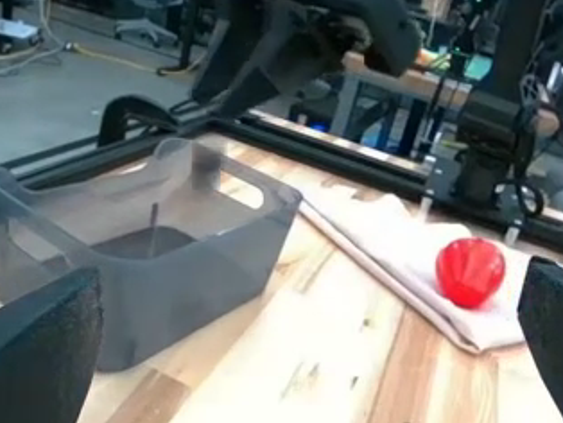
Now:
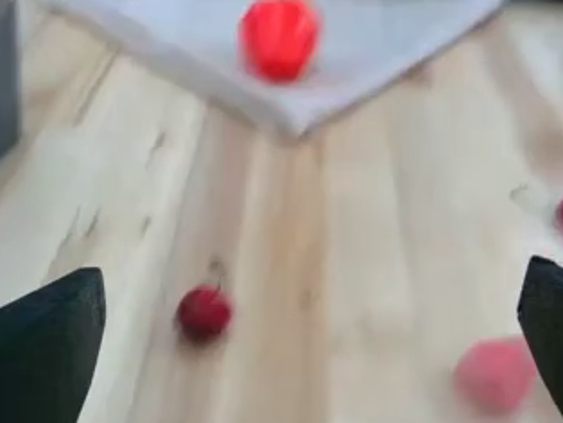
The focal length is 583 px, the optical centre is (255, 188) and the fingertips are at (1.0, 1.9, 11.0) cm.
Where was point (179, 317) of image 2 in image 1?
out of view
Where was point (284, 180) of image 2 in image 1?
[464, 381]
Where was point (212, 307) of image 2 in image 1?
out of view
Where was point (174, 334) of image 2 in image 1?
out of view
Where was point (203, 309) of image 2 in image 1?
out of view
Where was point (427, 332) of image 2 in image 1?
out of view
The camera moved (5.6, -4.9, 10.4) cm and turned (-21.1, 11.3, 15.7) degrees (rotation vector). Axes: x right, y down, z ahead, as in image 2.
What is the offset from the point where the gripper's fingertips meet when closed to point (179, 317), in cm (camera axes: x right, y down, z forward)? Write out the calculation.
In image 1: out of view, so can't triangulate
Depth by eye ≈ 24.9 cm
Right of the camera = (x - centre x) · depth / focal length = (179 - 255) · 24.9 / 583 = -3.2 cm
Down from the camera = (y - centre y) · depth / focal length = (317 - 188) · 24.9 / 583 = 5.5 cm
From the fingertips = (right, down, depth) - fingertips = (-3.2, 5.5, 24.9) - (1.0, 1.9, 11.0) = (-4.2, 3.6, 13.9) cm
Between the fingers? no
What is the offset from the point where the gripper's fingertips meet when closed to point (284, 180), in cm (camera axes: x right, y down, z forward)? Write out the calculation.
In image 1: (464, 381)
Lens distortion: small
Corrected for the turn = (464, 381) rotated by (21.1, -11.3, -15.7) degrees = (349, 115)
Disparity in x = 349 - 284 = 65 px
Pixels from centre = 349 - 255 = 94 px
Depth = (focal length · move right - pixels from centre · move ahead) / disparity = (583 · 5.6 - 94 · 10.4) / 65 = (3264.8 - 977.6) / 65 = 2287.2 / 65 = 35.2 cm
Right of the camera = (x - centre x) · depth / focal length = (284 - 255) · 35.2 / 583 = 1.8 cm
Down from the camera = (y - centre y) · depth / focal length = (180 - 188) · 35.2 / 583 = -0.5 cm
From the fingertips = (right, down, depth) - fingertips = (1.8, -0.5, 35.2) - (1.0, 1.9, 11.0) = (0.8, -2.4, 24.2) cm
Between the fingers? no
